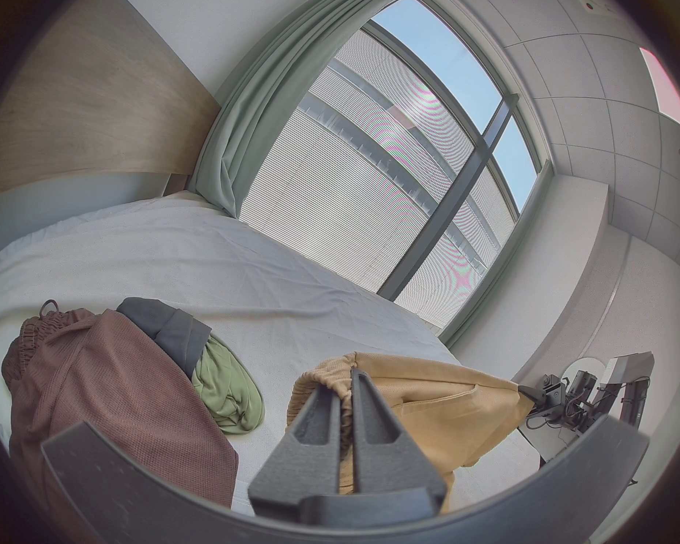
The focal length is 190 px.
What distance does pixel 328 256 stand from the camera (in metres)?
1.345

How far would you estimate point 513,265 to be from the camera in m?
1.630

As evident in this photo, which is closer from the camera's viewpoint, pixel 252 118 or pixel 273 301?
pixel 273 301

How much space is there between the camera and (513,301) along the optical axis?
1.523 metres

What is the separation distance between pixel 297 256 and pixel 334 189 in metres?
0.501

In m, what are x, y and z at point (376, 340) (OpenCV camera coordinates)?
(0.138, 0.264, 0.698)

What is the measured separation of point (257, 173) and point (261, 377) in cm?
97.1

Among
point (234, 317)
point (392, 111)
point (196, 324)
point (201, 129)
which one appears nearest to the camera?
point (196, 324)

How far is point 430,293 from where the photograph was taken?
1.698 m

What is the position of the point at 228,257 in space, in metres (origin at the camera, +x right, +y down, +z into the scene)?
(-0.362, -0.046, 0.563)

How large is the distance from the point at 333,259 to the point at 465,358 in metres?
1.770

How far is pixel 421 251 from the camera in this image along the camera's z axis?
4.756 feet

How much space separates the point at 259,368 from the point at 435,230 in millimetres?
1524

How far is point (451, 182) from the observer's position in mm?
1412

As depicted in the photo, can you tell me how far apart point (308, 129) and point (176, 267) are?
1.044m

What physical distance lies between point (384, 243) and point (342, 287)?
605 millimetres

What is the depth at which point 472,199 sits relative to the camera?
145.1 centimetres

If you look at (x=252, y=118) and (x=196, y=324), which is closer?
(x=196, y=324)

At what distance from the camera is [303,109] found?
898 mm

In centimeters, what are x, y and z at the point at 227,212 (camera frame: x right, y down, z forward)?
(-59.2, -31.4, 89.0)

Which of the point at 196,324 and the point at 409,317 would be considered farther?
the point at 409,317

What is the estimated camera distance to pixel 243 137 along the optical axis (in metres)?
0.746

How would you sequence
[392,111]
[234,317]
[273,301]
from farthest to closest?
1. [392,111]
2. [273,301]
3. [234,317]
